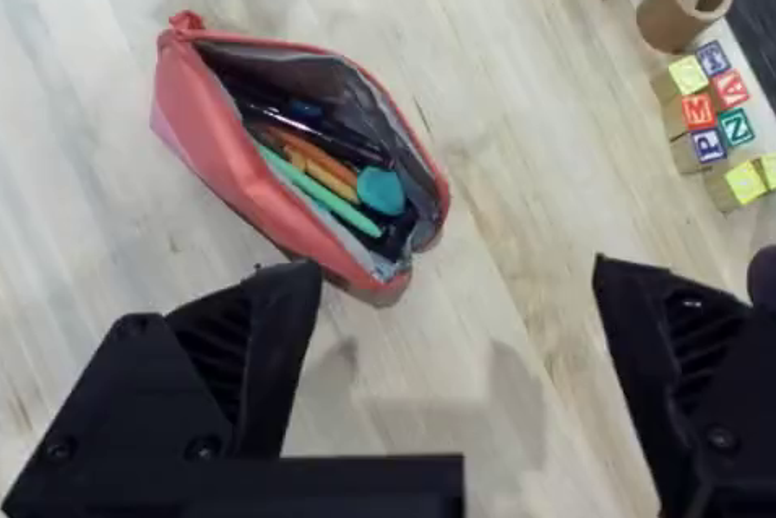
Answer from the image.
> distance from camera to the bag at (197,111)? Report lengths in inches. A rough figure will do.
15 in
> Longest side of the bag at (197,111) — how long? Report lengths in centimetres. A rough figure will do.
21 cm
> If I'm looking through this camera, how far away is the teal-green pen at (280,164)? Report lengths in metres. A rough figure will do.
0.41 m
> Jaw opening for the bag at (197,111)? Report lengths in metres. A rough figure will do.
0.12 m
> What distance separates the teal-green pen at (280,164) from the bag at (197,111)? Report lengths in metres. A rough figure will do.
0.06 m
